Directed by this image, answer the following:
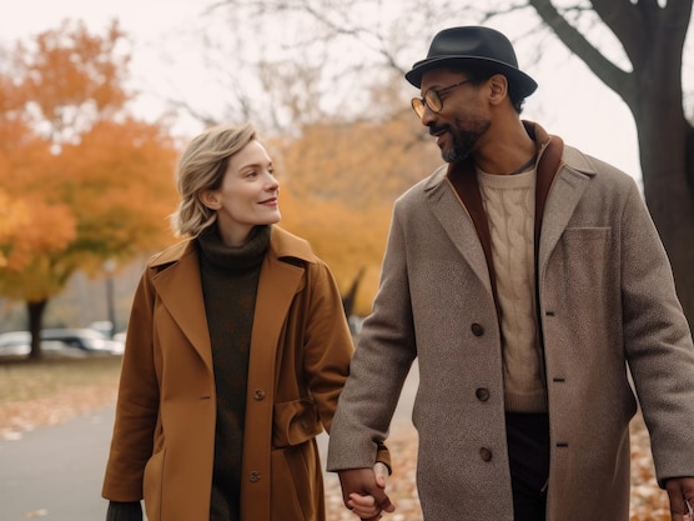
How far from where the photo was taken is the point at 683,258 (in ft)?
28.6

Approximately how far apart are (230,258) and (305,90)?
23.1m

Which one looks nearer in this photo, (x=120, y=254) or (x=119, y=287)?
(x=120, y=254)

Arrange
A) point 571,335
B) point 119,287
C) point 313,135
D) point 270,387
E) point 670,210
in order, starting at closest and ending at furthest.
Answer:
point 571,335
point 270,387
point 670,210
point 313,135
point 119,287

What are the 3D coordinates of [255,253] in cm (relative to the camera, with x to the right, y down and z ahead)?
(-36, -3, 335)

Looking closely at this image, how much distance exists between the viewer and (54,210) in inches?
897

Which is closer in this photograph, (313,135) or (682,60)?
(682,60)

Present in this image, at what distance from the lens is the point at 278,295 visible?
10.9 ft

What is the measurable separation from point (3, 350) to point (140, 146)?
17.9 m

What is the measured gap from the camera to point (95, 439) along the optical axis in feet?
35.6

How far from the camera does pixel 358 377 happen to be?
10.1 ft

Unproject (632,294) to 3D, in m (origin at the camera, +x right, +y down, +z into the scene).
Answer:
(0.89, 0.10, 2.70)

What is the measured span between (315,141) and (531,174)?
2256 centimetres

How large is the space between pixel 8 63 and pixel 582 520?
27.6m

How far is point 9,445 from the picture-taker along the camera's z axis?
1048 centimetres

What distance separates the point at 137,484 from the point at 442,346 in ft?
4.53

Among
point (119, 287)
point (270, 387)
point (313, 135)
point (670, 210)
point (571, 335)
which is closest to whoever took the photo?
point (571, 335)

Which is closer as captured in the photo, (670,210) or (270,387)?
(270,387)

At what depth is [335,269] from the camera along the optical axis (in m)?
28.1

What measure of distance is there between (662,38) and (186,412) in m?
7.26

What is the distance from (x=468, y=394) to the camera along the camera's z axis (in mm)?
2780

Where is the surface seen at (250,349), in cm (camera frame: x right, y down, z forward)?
(-37, 34, 327)

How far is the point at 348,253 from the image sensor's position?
27407mm
